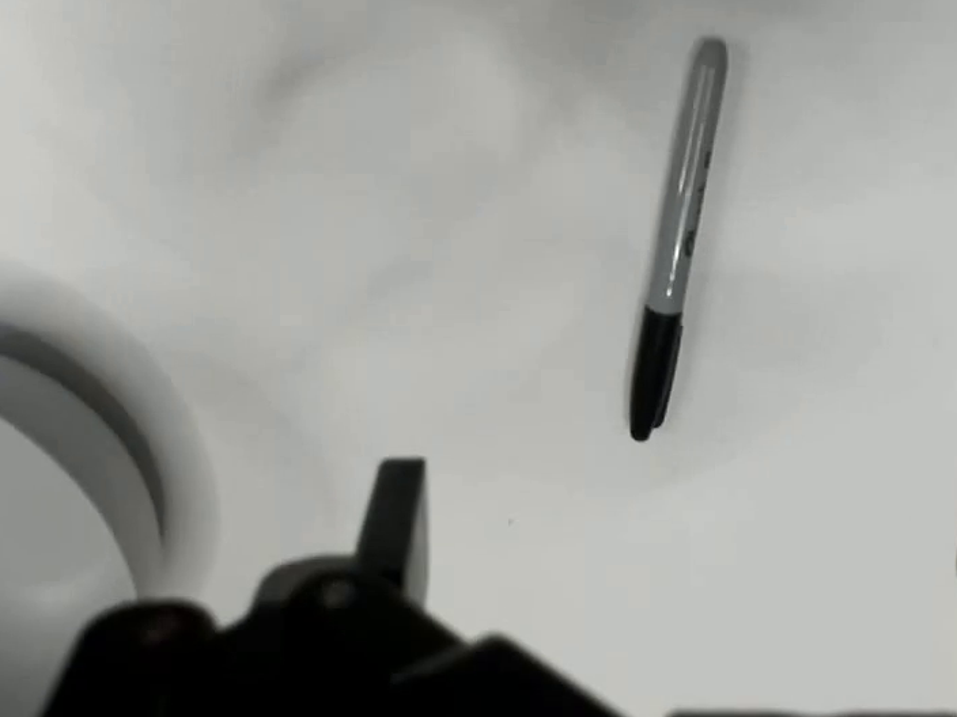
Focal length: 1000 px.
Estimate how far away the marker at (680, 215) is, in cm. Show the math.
Physical size ≈ 13.9 cm
Edge pixels: (641, 440), (711, 38)
Size in pixels = sqrt((711 - 641)^2 + (440 - 38)^2) = 408 px
Depth = focal length * physical size / size in pixels = 1000 * 13.9 / 408 = 34.1 cm
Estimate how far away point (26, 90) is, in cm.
33.5
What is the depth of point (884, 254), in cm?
32.6
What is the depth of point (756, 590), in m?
0.393
